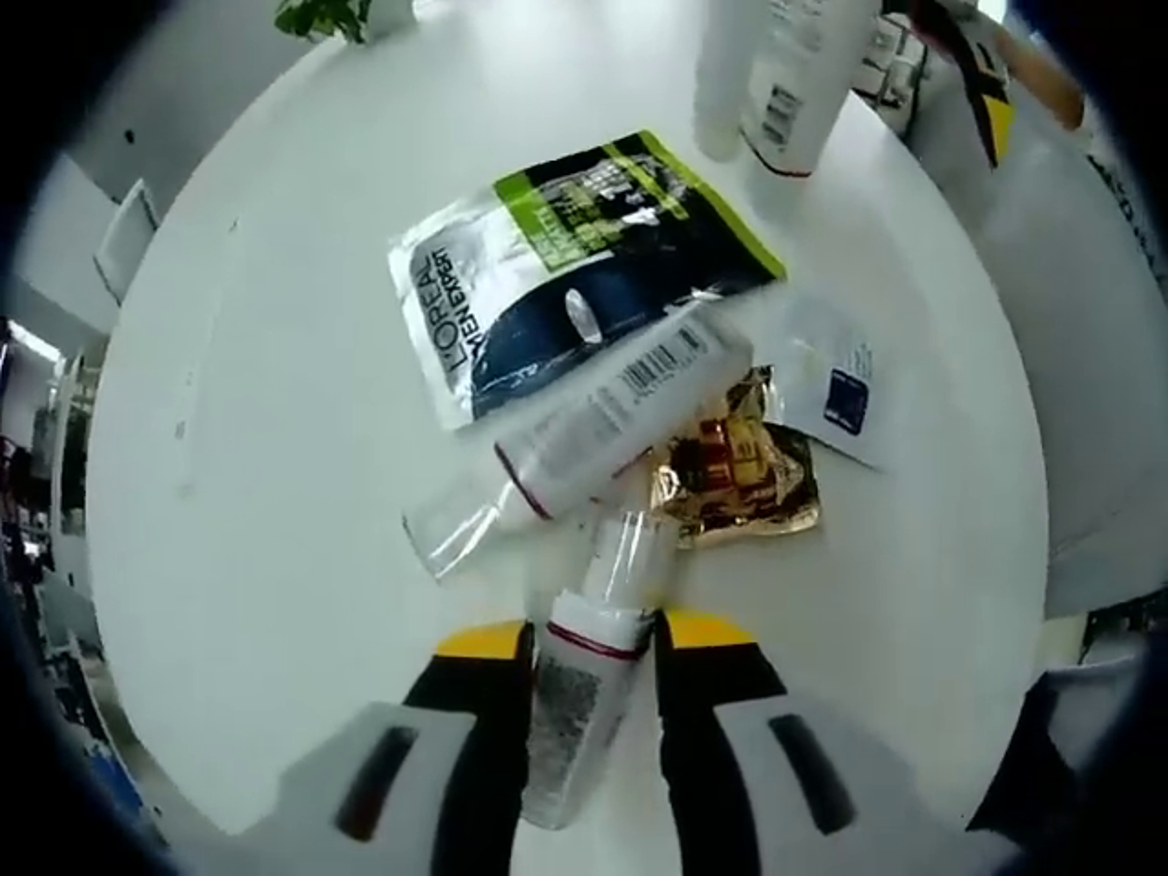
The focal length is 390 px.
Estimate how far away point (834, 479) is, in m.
0.13
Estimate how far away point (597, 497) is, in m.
0.13
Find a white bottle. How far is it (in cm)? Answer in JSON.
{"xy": [544, 469], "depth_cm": 10.4}
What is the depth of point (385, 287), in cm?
15.8
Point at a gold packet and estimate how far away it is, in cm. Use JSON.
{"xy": [732, 475], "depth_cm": 12.7}
